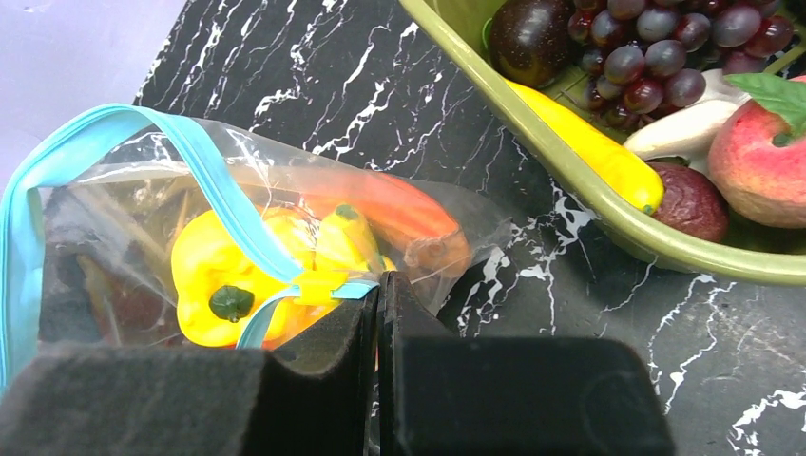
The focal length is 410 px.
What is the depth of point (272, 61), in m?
0.482
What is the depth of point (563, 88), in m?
0.299
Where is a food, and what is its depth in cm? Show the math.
Pixel: (532, 47)
Edges: (489, 44), (574, 44)
Size in the image = 574 − 489 = 85 px
Real size ≈ 5.6 cm
Depth = focal length × real size ÷ size in the image = 410 × 5.6 ÷ 85 = 27.0 cm
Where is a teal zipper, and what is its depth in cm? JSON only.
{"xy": [76, 157], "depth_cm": 13.6}
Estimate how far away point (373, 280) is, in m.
0.135
